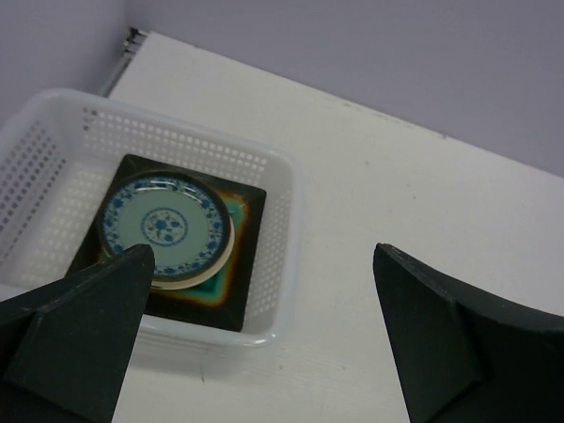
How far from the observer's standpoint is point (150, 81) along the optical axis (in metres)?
0.628

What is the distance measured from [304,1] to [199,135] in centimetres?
32.0

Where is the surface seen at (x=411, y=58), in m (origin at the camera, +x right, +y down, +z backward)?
(0.234, -0.276, -0.663)

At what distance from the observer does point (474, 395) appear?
0.248 ft

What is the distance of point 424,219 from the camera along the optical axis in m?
0.651

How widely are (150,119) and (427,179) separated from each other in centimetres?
51.2

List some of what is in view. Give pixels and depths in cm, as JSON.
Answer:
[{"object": "plastic bin", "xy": [39, 169], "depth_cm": 43.3}, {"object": "square plate", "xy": [245, 268], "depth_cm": 45.6}, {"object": "countertop", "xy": [426, 197], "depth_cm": 67.9}]

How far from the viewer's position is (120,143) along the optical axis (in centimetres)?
48.0

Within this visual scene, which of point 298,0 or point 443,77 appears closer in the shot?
point 298,0

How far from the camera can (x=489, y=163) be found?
0.790 metres

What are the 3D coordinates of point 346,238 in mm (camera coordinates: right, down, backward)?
(101, 42, -580)

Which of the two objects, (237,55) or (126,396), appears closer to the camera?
(126,396)

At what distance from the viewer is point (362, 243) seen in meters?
0.583

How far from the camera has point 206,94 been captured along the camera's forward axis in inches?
25.57

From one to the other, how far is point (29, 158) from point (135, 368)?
26.8 centimetres

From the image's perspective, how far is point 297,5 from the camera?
24.03 inches

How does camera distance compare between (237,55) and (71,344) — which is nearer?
(71,344)

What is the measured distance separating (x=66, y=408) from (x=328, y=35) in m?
0.676
